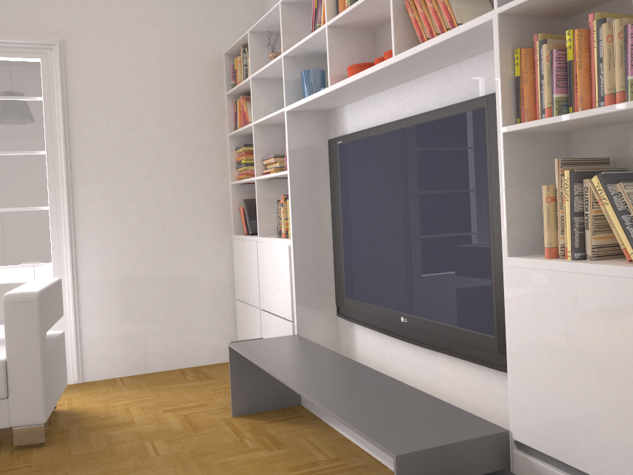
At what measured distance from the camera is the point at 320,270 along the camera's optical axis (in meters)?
4.05

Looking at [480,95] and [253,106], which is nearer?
[480,95]

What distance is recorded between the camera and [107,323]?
4858 millimetres

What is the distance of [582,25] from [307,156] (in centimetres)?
210

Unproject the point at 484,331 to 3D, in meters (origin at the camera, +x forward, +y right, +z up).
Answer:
(2.60, 0.67, -0.37)

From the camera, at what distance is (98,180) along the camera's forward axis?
4802 millimetres

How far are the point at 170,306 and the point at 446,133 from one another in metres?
3.01

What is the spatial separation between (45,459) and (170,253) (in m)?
2.00

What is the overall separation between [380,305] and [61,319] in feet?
8.47

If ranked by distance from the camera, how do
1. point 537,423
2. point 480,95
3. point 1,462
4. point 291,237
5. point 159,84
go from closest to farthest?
point 537,423 < point 480,95 < point 1,462 < point 291,237 < point 159,84

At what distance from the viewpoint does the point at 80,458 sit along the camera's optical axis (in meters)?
3.30

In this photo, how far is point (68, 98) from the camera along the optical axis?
471 cm

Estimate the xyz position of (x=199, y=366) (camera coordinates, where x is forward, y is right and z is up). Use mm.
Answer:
(5136, -922, -1016)

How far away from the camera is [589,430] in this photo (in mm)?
1826

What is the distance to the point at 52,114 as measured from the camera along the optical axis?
4.67 metres

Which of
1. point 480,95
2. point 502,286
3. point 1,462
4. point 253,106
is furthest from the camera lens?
point 253,106

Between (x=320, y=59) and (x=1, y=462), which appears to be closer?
(x=1, y=462)

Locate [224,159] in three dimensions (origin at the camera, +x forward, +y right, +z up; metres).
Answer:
(5.17, -0.74, 0.62)

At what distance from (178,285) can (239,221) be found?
696mm

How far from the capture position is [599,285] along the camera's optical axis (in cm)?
176

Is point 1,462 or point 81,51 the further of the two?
point 81,51

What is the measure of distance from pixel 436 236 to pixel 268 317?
1.89 m

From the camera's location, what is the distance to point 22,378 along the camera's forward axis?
3.43 metres
